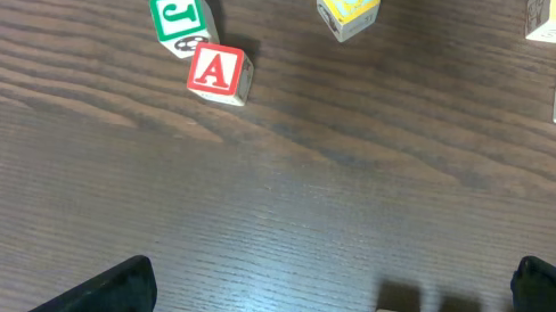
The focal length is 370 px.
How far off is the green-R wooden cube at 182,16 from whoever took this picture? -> 226 millimeters
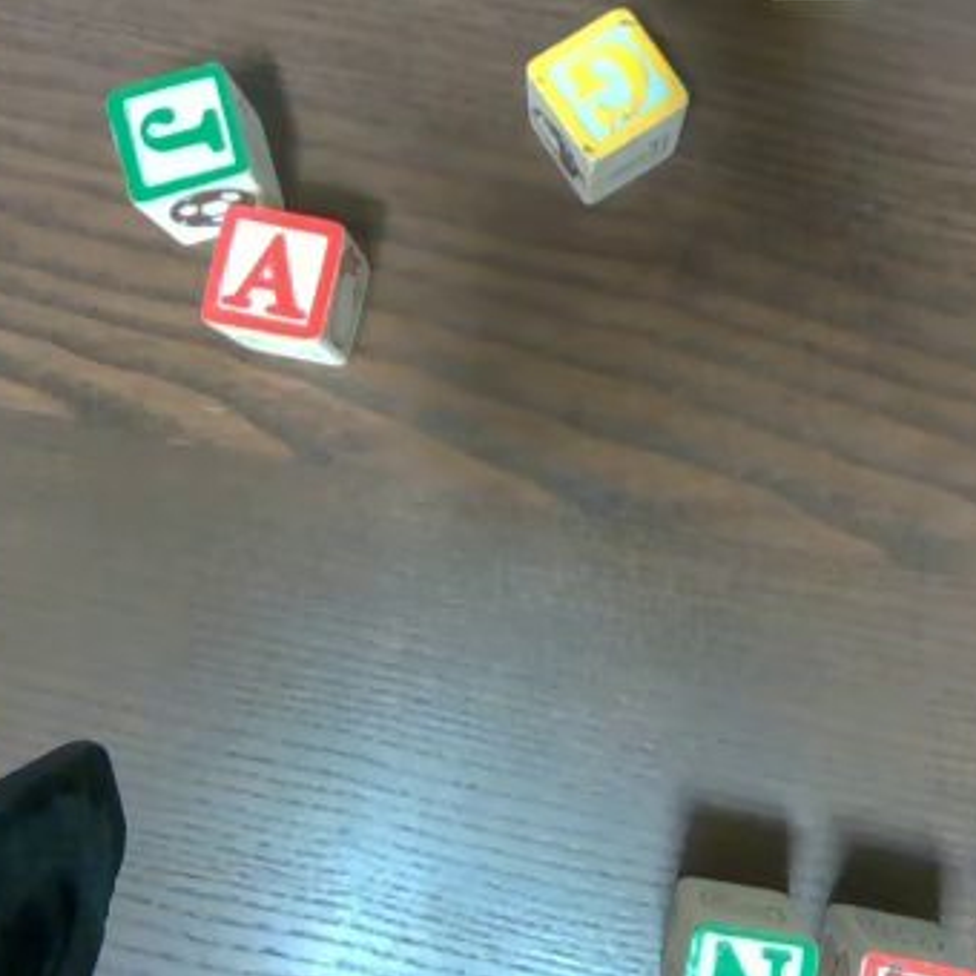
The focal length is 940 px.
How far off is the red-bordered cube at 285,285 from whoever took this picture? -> 223 millimeters
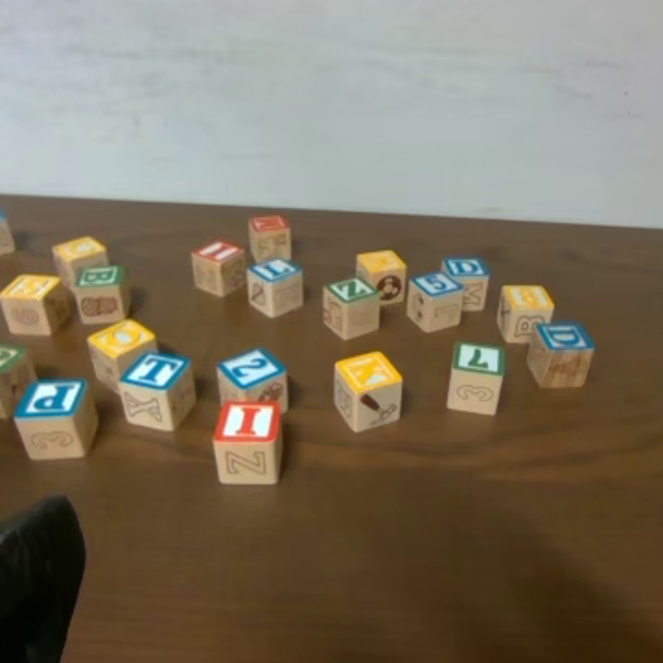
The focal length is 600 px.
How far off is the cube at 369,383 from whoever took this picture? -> 329 millimeters
